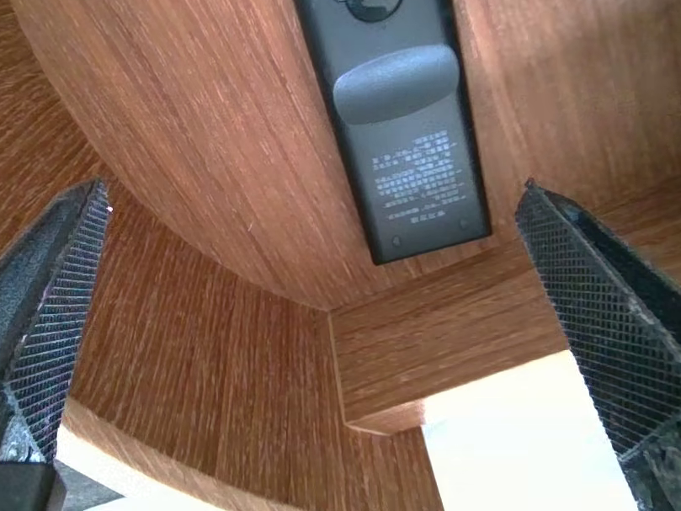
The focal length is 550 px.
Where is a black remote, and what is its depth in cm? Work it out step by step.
Position in the image: (394, 99)
Edge pixels: (321, 85), (458, 49)
Apparent size = sqrt((458 - 321)**2 + (85 - 49)**2) = 142 px
True size ~ 4.8 cm
Distance from the camera = focal length * true size / apparent size = 550 * 4.8 / 142 = 18.6 cm
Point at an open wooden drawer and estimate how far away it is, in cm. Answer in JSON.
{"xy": [192, 56], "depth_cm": 20.0}
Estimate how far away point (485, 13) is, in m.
0.193
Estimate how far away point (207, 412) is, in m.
0.179
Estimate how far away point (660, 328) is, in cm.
7.3
